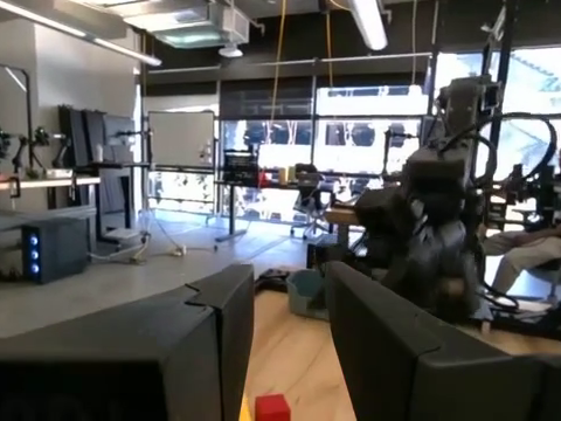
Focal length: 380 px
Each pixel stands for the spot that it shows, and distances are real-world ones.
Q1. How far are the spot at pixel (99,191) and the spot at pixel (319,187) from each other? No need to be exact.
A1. About 8 feet.

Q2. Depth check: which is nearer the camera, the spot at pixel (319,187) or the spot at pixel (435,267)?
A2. The spot at pixel (435,267) is nearer the lens.

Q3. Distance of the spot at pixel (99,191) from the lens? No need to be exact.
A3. I'd estimate 14 feet.

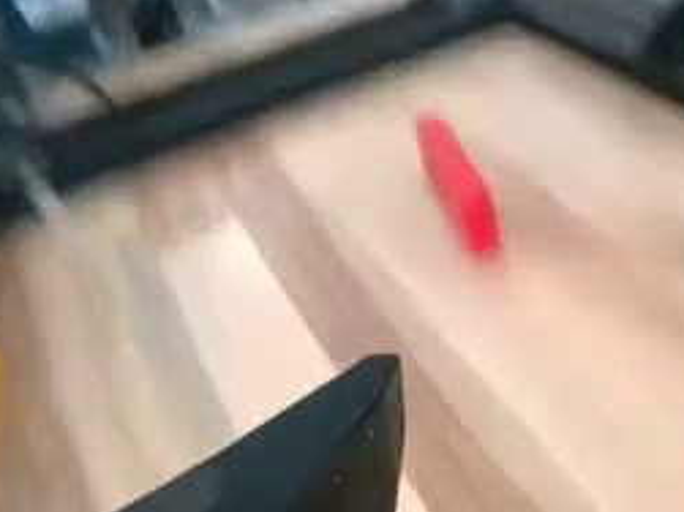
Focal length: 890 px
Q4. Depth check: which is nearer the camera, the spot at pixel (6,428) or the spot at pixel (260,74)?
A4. The spot at pixel (6,428) is nearer the lens.

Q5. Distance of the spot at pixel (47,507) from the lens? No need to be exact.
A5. I'd estimate 1 foot.

